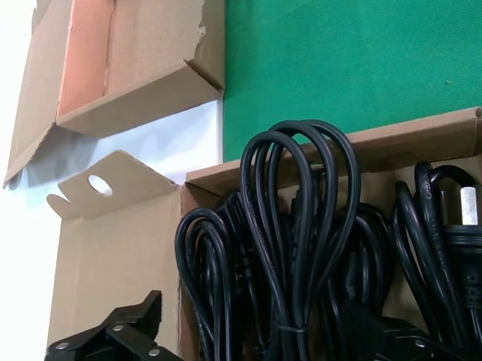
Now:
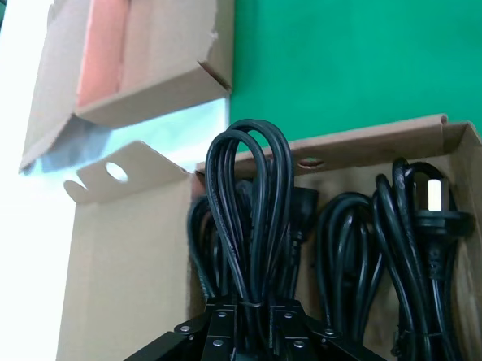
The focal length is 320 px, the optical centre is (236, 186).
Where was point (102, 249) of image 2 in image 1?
[88, 270]
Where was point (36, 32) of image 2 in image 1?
[21, 38]
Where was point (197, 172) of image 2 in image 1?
[187, 184]
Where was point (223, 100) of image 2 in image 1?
[215, 103]
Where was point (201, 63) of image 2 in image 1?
[187, 62]
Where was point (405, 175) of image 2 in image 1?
[431, 182]
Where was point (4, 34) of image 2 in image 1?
out of view
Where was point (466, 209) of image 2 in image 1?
out of view
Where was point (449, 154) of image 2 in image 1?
[480, 154]
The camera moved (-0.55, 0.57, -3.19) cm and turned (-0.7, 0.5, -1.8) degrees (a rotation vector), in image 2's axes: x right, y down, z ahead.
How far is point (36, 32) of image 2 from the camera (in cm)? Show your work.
Match in image 1: (21, 38)
Lens distortion: small
With the camera's turn undone = (21, 38) rotated by (0.7, -0.5, 1.8) degrees = (21, 26)
Shift in x = 21 − 36 = -15 px
Pixels from centre = 21 − 236 = -215 px
Depth = (focal length × move right − pixels from centre × move ahead) ÷ shift = (320 × (-0.55) − (-215) × (-3.19)) ÷ (-15) = (-176 − 685.85) ÷ (-15) = -861.85 ÷ (-15) = 57.5 cm
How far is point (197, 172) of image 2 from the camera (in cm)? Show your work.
Match in image 1: (187, 184)
Lens distortion: small
With the camera's turn undone = (187, 184) rotated by (0.7, -0.5, 1.8) degrees = (184, 179)
Shift in x = 184 − 197 = -13 px
Pixels from centre = 184 − 236 = -52 px
Depth = (focal length × move right − pixels from centre × move ahead) ÷ shift = (320 × (-0.55) − (-52) × (-3.19)) ÷ (-13) = (-176 − 165.88) ÷ (-13) = -341.88 ÷ (-13) = 26.3 cm
